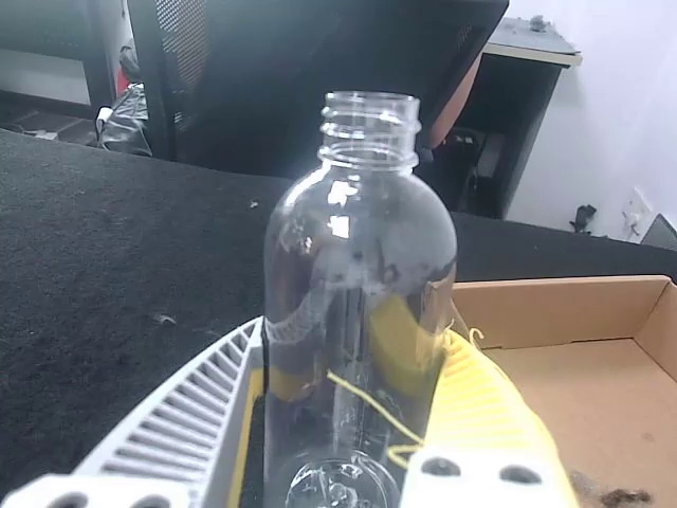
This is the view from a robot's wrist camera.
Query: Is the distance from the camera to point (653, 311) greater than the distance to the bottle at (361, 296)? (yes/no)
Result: yes
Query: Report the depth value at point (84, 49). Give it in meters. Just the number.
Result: 1.771
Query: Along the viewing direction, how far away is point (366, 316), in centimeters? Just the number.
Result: 9.5
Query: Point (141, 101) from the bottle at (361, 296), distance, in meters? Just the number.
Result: 0.903
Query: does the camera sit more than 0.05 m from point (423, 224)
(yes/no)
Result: yes
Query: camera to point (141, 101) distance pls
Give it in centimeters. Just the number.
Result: 88.2
